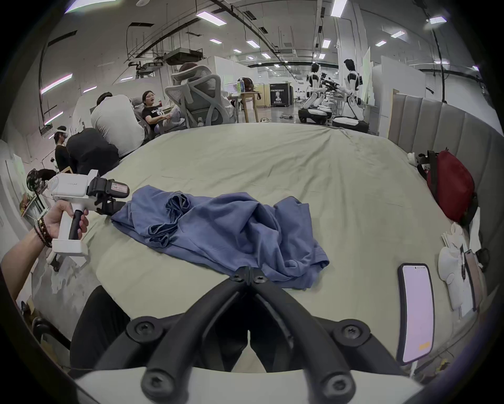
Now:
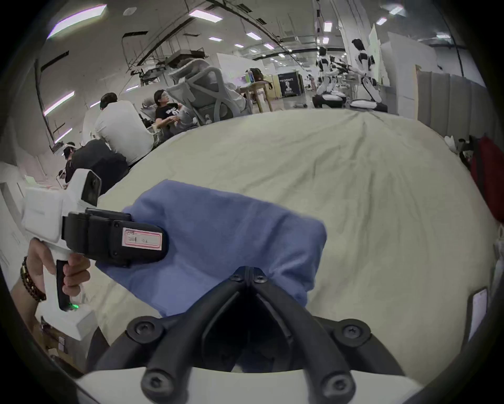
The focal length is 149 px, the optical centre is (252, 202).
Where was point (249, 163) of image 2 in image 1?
[228, 164]
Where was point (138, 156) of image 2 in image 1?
[129, 148]
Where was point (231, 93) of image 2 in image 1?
[224, 101]
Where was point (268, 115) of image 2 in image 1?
[254, 125]
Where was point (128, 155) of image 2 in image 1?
[120, 146]
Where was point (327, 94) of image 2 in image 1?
[313, 108]
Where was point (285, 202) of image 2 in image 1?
[248, 189]
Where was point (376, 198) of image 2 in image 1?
[313, 190]
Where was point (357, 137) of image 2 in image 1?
[317, 150]
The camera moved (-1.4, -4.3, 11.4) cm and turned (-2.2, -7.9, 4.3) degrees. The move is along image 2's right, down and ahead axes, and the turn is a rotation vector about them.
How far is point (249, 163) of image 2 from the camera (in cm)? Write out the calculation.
Match in image 1: (228, 164)
Lens distortion: small
Corrected for the turn = (228, 164) rotated by (2.2, 7.9, -4.3) degrees = (246, 160)
Disparity in x = 246 - 249 = -3 px, too small to triangulate
Depth by eye ~ 33.5 cm
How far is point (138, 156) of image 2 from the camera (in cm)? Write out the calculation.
Match in image 1: (129, 148)
Lens distortion: too large to triangulate
Depth by eye ~ 97.6 cm
